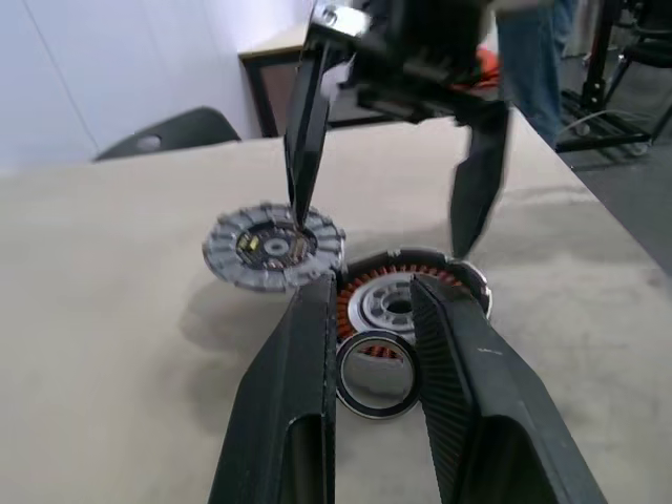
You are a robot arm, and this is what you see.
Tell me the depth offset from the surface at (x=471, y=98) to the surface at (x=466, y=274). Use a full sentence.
Subtracting the depth of the surface at (x=471, y=98) from that of the surface at (x=466, y=274) gives 1.6 inches.

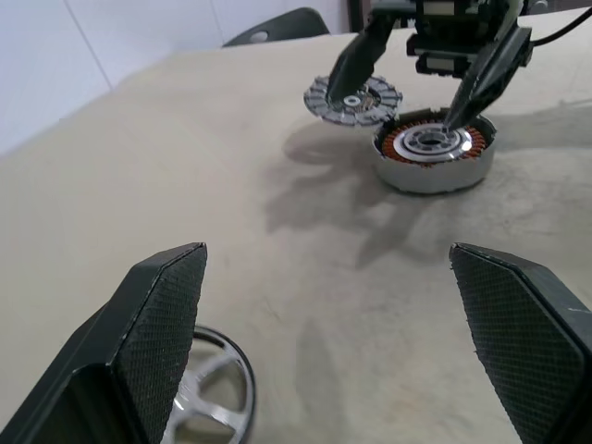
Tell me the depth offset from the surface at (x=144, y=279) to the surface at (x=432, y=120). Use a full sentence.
Subtracting the depth of the surface at (x=144, y=279) from that of the surface at (x=432, y=120) gives 8.8 inches.

